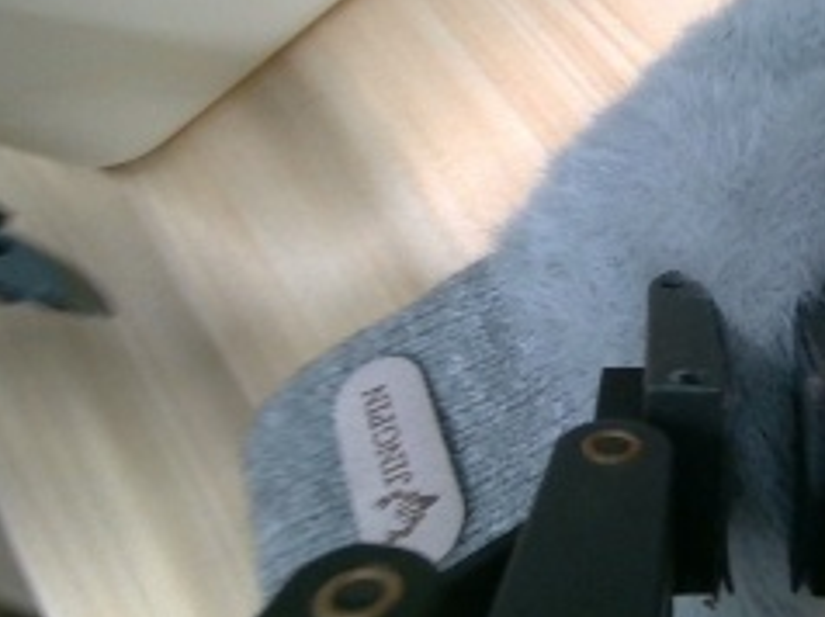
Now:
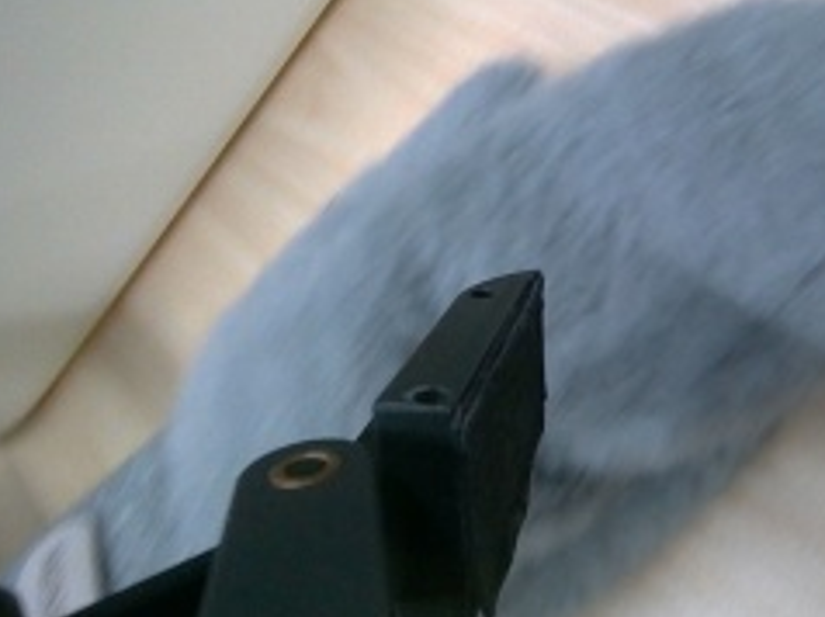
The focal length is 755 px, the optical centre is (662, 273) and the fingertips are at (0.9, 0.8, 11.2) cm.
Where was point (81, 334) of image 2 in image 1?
[237, 76]
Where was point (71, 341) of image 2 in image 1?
[224, 81]
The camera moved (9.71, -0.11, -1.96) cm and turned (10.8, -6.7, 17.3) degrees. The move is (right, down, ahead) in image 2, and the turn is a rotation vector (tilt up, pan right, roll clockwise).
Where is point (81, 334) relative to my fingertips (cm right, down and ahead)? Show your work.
Match in image 1: (237, 76)
Lens distortion: small
Corrected for the turn = (237, 76) rotated by (-10.8, 6.7, -17.3) degrees = (336, 339)
Shift in x = 336 - 81 = 255 px
Pixels from centre = 336 - 662 = -326 px
Depth = (focal length × move right - pixels from centre × move ahead) / shift = (755 × 9.71 - (-326) × (-1.96)) / 255 = (7331.05 - 638.96) / 255 = 6692.09 / 255 = 26.2 cm
Right of the camera ≈ -20.4 cm
Down from the camera ≈ 2.2 cm
Offset = (right, down, depth) - fingertips = (-20.4, 2.2, 26.2) - (0.9, 0.8, 11.2) = (-21.3, 1.4, 15.0) cm
Between the fingers? no
